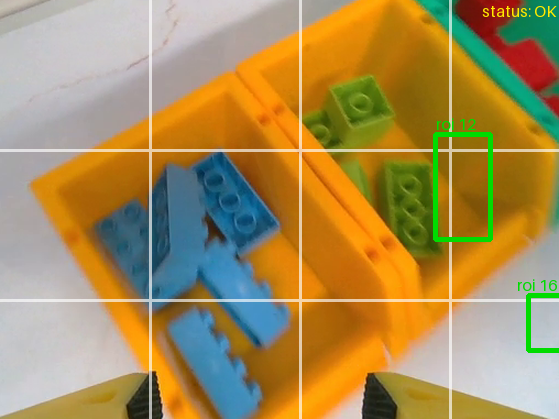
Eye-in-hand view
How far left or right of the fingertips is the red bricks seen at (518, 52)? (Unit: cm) In the left-right direction, the red bricks seen at (518, 52) are displaced from the claw by 16.9 cm right.
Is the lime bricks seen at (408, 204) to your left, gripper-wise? no
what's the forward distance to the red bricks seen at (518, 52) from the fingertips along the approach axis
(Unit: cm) The remaining forward travel before the fingers are even with the red bricks seen at (518, 52) is 23.4 cm.
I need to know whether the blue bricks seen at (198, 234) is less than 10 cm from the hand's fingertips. no
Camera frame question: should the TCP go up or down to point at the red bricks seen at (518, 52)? To line up on the red bricks seen at (518, 52), the camera view shows the gripper should go up.
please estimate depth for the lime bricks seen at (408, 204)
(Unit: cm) Along the camera's viewing axis, the lime bricks seen at (408, 204) are 27.8 cm out.
